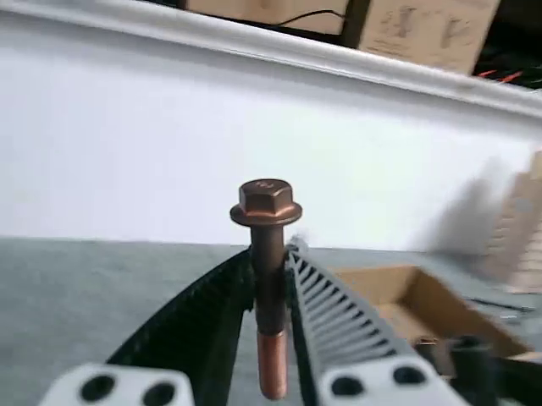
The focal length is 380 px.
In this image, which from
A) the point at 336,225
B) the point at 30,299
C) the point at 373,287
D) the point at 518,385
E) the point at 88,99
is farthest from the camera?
the point at 336,225

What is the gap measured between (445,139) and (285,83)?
27.2 cm

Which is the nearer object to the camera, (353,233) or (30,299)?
(30,299)

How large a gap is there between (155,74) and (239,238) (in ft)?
0.743

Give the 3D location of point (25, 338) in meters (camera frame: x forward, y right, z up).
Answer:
(0.297, -0.191, -0.105)

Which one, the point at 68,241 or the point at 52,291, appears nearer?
the point at 52,291

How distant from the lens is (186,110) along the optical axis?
17.08 inches

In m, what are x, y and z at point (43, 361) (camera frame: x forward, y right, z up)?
(0.280, -0.167, -0.116)

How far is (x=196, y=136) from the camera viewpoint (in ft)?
1.468

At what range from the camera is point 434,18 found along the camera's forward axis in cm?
52.6

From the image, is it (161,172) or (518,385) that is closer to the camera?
(518,385)

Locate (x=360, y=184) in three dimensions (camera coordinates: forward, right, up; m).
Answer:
(0.552, 0.129, 0.028)

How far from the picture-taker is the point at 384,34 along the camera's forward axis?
0.509 metres

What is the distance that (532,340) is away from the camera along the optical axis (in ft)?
1.530

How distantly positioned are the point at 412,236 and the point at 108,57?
0.500 metres

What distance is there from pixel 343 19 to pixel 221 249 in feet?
1.127

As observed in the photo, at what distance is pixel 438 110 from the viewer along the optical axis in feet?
1.796

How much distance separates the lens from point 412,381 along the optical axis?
7.6 centimetres

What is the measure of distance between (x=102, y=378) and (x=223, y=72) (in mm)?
405

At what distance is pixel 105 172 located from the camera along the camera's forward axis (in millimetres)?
427

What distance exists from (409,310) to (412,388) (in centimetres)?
39.0

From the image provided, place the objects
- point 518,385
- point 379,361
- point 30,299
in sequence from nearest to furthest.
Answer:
point 379,361
point 518,385
point 30,299

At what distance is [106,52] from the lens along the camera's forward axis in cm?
38.8
